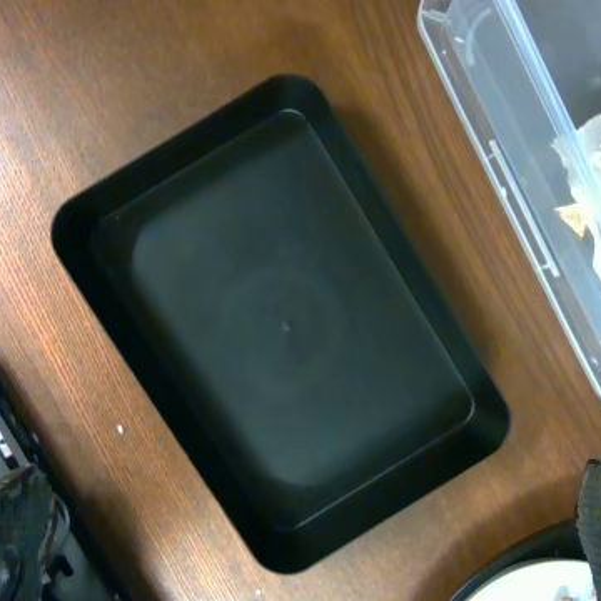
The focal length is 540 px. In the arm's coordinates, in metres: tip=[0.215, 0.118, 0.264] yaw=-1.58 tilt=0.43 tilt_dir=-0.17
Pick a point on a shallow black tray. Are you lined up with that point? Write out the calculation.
Shallow black tray: pixel (284, 318)
Spot straight below the gripper: (291, 338)
Error right in the picture ≈ -0.004 m
Error up in the picture ≈ 0.014 m
Picture right, in the arm's axes = (cos(yaw), sin(yaw)) = (cos(-1.58), sin(-1.58)) = (-0.009, -1.000)
Picture up, in the arm's axes = (-sin(yaw), cos(yaw)) = (1.000, -0.009)
Move = error right * picture right + error up * picture up = -0.004 * (-0.009, -1.000) + 0.014 * (1.000, -0.009) = (0.014, 0.004) m
Target = tip + move = (0.215, 0.118) + (0.014, 0.004) = (0.229, 0.122) m
Length of the move = sqrt(0.014^2 + 0.004^2) = 0.015 m
Lined up (within 0.02 m)? 0.015 < 0.02, so yes
